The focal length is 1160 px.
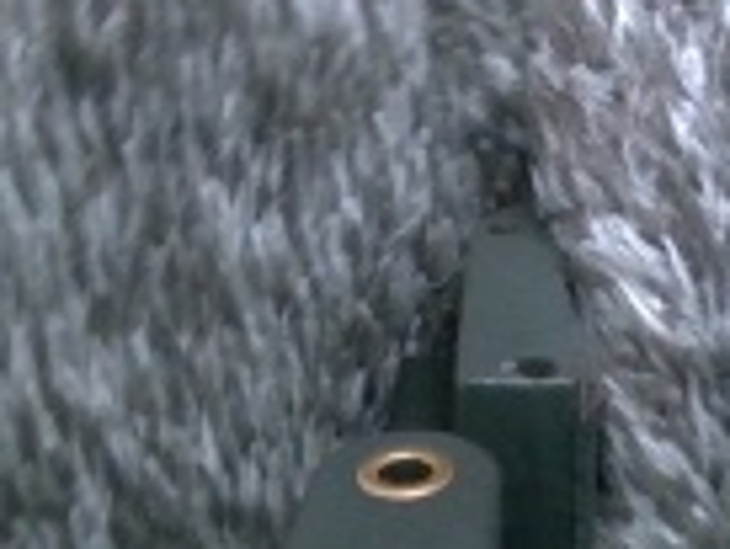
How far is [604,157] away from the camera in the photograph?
10.0 centimetres

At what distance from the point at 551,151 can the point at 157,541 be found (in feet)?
0.168

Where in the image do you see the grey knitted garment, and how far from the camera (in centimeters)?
(103, 215), 10.8 centimeters

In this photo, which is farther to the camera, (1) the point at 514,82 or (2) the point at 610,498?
(1) the point at 514,82

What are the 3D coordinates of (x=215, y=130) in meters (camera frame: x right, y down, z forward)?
(-0.014, -0.014, 0.115)

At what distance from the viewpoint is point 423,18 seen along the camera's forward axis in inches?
5.01

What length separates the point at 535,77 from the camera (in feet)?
0.359

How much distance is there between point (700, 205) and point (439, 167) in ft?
0.120

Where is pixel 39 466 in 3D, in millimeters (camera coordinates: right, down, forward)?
(-27, 17, 105)

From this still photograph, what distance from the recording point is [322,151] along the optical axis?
122mm

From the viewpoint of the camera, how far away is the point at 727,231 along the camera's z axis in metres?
0.097

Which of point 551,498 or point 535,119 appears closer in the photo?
point 551,498

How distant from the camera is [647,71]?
0.326 feet

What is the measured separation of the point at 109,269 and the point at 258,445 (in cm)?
2.3

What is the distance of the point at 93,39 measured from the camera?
10.6 centimetres

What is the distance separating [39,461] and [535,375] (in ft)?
0.147

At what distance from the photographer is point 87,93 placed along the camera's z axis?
107 millimetres
